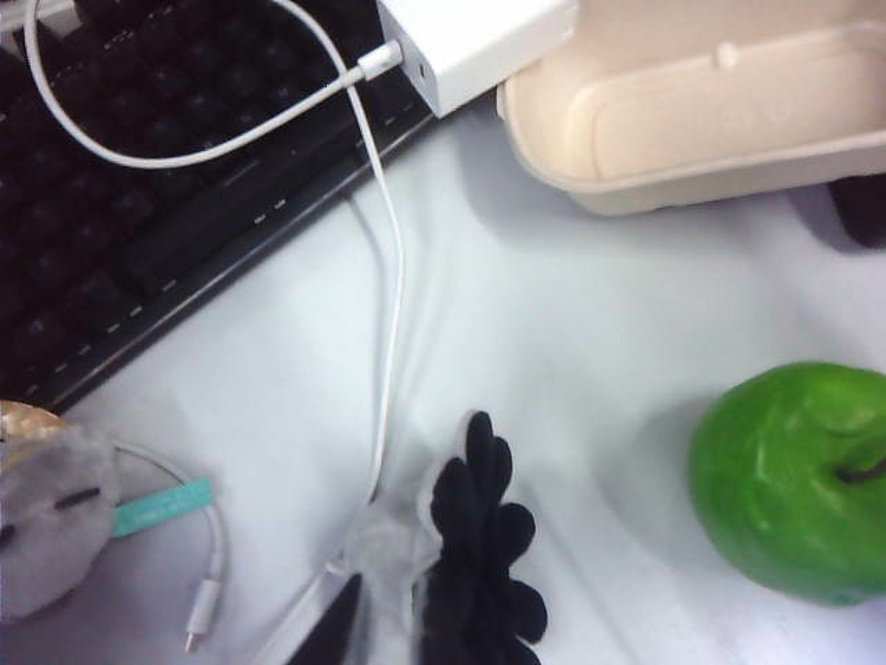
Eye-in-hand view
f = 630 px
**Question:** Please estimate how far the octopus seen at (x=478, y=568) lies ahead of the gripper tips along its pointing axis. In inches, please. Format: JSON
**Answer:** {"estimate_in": 2.8}

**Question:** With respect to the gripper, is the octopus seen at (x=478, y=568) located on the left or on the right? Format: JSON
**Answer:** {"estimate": "right"}

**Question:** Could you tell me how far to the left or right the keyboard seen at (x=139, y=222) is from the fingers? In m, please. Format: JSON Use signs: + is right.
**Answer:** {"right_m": -0.114}

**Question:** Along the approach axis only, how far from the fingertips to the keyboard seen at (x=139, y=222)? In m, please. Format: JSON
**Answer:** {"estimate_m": 0.168}

